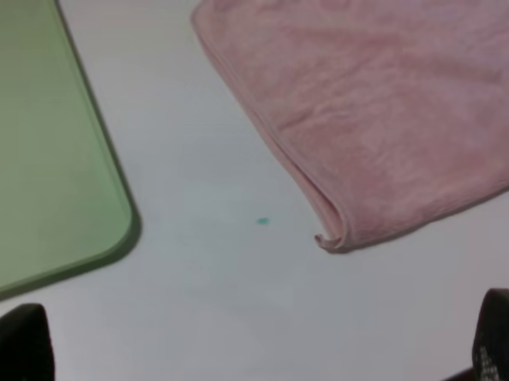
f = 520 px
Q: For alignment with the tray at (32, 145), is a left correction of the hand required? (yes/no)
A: Yes
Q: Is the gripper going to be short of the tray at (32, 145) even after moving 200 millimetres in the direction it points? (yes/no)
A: Yes
